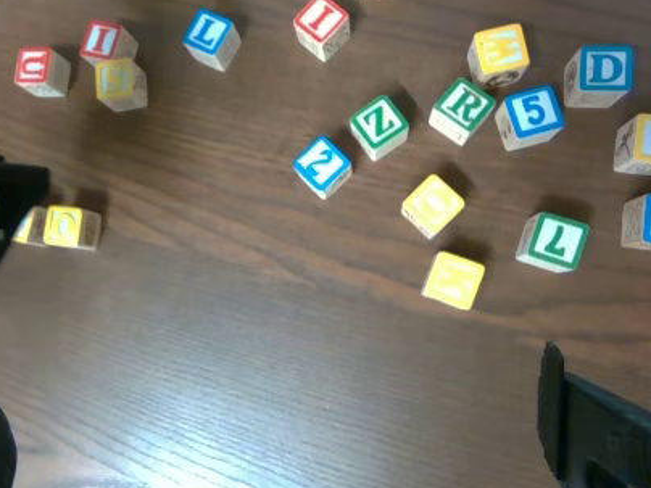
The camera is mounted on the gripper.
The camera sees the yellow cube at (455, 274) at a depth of 13.2 inches.
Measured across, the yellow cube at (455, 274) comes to 1.2 inches.
